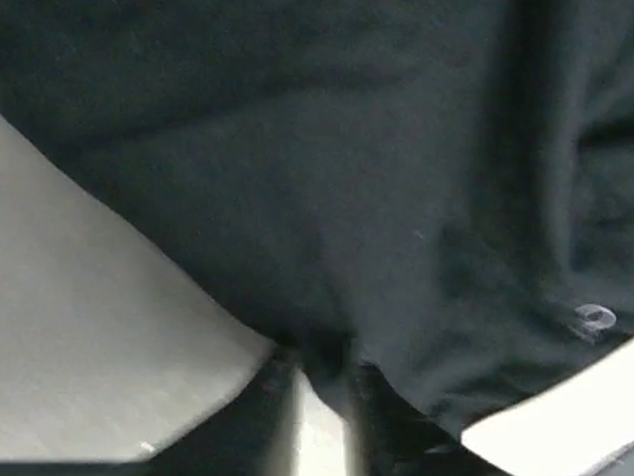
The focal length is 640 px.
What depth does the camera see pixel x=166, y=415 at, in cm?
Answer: 14.0 cm
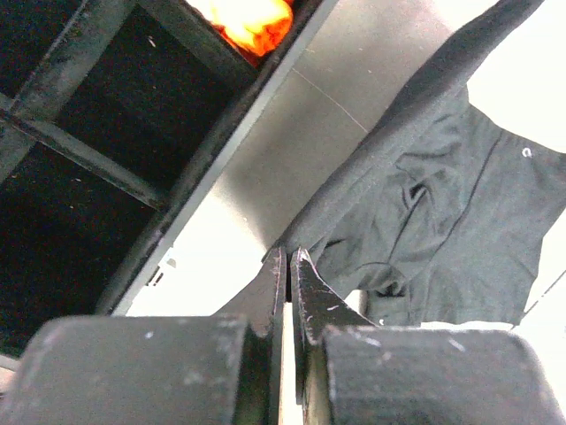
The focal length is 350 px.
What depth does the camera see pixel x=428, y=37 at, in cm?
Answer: 25.8 cm
